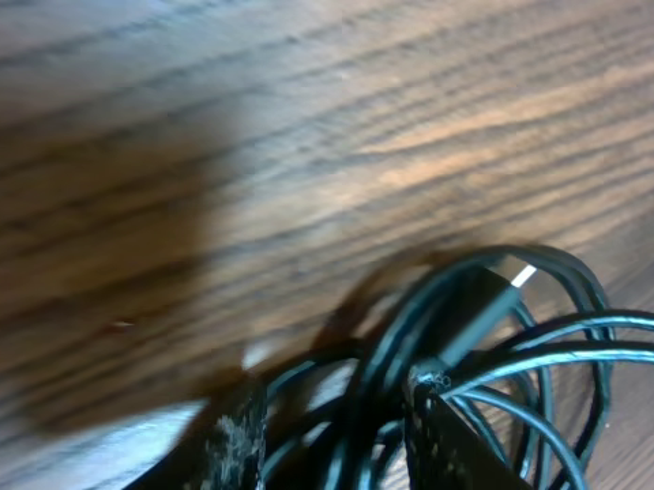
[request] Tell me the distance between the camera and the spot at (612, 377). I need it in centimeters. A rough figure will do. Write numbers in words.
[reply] Seventeen centimetres.
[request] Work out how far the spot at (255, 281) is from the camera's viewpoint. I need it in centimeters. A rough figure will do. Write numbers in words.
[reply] Ten centimetres.
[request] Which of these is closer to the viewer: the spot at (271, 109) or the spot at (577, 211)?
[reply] The spot at (271, 109).
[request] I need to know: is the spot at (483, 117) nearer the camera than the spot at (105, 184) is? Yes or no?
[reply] No.
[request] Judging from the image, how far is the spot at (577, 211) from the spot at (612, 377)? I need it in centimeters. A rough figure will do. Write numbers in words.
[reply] Eight centimetres.
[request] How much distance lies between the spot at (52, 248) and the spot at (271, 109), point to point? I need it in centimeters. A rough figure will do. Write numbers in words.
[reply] Five centimetres.
